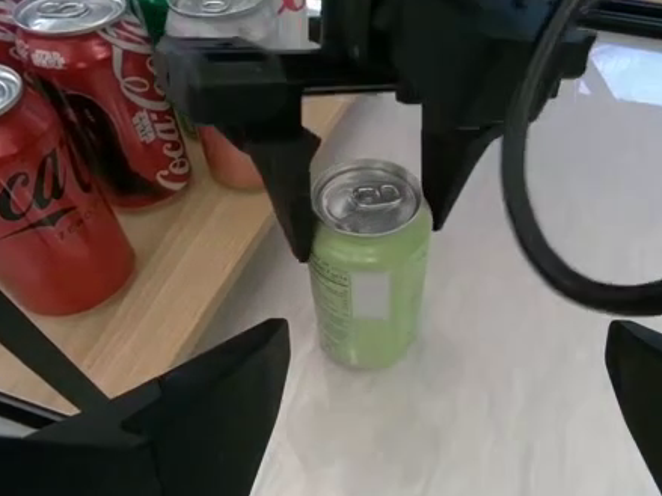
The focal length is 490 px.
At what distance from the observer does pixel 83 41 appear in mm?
271

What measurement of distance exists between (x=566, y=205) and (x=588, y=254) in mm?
54

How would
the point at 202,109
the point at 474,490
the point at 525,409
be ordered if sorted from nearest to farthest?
the point at 202,109
the point at 474,490
the point at 525,409

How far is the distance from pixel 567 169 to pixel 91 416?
445mm

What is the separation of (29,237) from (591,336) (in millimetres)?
329

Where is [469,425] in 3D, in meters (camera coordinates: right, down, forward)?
(0.081, 0.103, 0.274)

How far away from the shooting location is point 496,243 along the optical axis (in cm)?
36.9

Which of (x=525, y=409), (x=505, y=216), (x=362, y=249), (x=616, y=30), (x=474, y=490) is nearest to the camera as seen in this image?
(x=362, y=249)

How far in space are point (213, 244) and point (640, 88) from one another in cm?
49.4

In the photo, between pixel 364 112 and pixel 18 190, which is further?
pixel 364 112

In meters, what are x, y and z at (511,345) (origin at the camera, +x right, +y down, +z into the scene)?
(0.119, 0.064, 0.308)

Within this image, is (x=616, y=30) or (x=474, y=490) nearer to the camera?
(x=474, y=490)

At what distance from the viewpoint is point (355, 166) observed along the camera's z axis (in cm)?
24.8

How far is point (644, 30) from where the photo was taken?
0.593 metres

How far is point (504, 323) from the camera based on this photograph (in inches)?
12.60

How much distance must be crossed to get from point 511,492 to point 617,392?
0.189 meters

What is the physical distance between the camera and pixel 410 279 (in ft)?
0.796

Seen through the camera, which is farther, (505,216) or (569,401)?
(505,216)

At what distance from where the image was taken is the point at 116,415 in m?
0.067

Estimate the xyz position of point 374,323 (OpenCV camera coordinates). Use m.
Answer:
(0.024, 0.041, 0.261)

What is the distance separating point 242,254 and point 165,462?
25.5 centimetres

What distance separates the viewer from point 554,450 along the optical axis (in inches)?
10.28

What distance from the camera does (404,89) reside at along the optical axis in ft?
0.629
